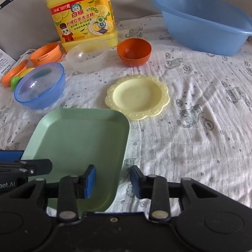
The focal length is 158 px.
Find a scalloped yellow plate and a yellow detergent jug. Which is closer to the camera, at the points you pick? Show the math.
Scalloped yellow plate: at (138, 96), depth ≈ 23.7 cm
Yellow detergent jug: at (82, 18), depth ≈ 28.9 cm
Compare the depths: 23.7 < 28.9
Closer: scalloped yellow plate
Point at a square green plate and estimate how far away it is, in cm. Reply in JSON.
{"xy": [80, 143], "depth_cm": 18.2}
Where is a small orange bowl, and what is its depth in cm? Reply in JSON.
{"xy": [133, 51], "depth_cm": 28.9}
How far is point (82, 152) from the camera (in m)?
0.175
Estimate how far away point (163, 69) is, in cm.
26.5
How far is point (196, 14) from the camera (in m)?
0.335
